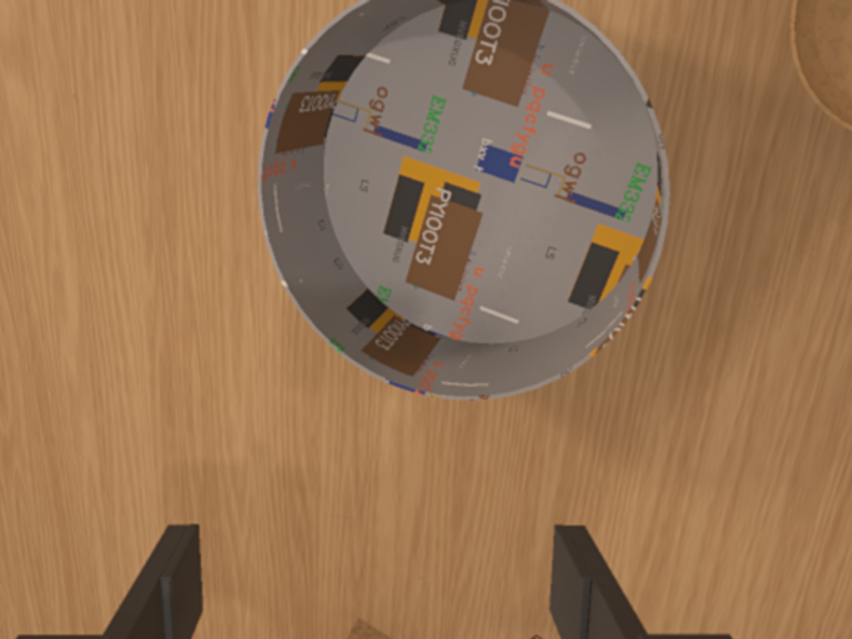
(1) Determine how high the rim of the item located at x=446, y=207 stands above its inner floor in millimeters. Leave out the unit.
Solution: 45
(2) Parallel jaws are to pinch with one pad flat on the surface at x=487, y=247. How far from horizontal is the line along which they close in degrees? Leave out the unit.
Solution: 90
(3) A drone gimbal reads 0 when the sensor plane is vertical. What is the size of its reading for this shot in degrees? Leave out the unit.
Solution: 66
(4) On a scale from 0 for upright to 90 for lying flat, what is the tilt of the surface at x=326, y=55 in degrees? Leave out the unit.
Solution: 3
